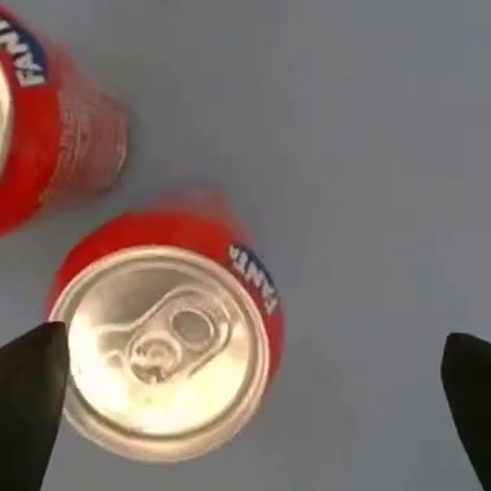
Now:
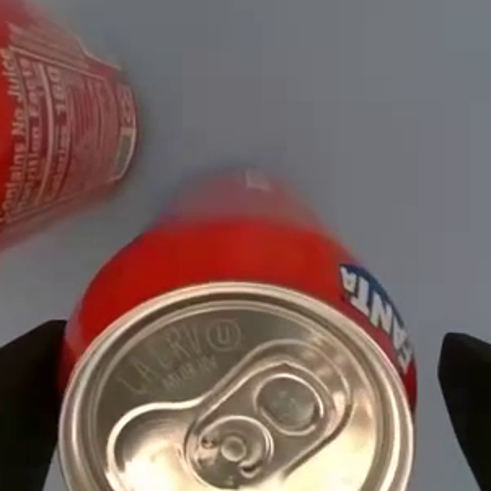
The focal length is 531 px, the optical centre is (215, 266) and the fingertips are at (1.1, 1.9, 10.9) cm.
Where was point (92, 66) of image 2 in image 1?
[103, 102]
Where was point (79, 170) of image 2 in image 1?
[88, 173]
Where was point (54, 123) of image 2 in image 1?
[80, 139]
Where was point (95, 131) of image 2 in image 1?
[100, 146]
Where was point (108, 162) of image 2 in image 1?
[106, 169]
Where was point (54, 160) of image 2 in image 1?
[76, 164]
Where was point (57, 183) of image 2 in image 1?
[75, 180]
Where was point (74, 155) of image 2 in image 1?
[87, 162]
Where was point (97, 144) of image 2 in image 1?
[100, 155]
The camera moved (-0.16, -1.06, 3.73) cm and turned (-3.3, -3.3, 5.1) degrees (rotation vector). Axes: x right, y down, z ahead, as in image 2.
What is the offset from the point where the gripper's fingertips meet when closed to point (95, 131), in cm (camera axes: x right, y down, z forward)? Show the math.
In image 1: (100, 146)
Lens distortion: small
Corrected for the turn = (100, 146) rotated by (3.3, 3.3, -5.1) degrees = (119, 124)
Parallax in x = 119 − 95 = 24 px
Pixels from centre = 119 − 215 = -96 px
Depth = (focal length × move right − pixels from centre × move ahead) ÷ parallax = (531 × (-0.16) − (-96) × 3.73) ÷ 24 = (-84.96 − (-358.08)) ÷ 24 = 273.12 ÷ 24 = 11.4 cm
Right of the camera = (x − centre x) × depth ÷ focal length = (95 − 215) × 11.4 ÷ 531 = -2.6 cm
Down from the camera = (y − centre y) × depth ÷ focal length = (131 − 266) × 11.4 ÷ 531 = -2.9 cm
From the fingertips = (right, down, depth) − fingertips = (-2.6, -2.9, 11.4) − (1.1, 1.9, 10.9) = (-3.7, -4.8, 0.5) cm
Between the fingers? no
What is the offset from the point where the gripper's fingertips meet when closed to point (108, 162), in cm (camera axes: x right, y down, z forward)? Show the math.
In image 1: (106, 169)
Lens distortion: small
Corrected for the turn = (106, 169) rotated by (3.3, 3.3, -5.1) degrees = (127, 147)
Parallax in x = 127 − 108 = 19 px
Pixels from centre = 127 − 215 = -88 px
Depth = (focal length × move right − pixels from centre × move ahead) ÷ parallax = (531 × (-0.16) − (-88) × 3.73) ÷ 19 = (-84.96 − (-328.24)) ÷ 19 = 243.28 ÷ 19 = 12.8 cm
Right of the camera = (x − centre x) × depth ÷ focal length = (108 − 215) × 12.8 ÷ 531 = -2.6 cm
Down from the camera = (y − centre y) × depth ÷ focal length = (162 − 266) × 12.8 ÷ 531 = -2.5 cm
From the fingertips = (right, down, depth) − fingertips = (-2.6, -2.5, 12.8) − (1.1, 1.9, 10.9) = (-3.7, -4.4, 1.9) cm
Between the fingers? no
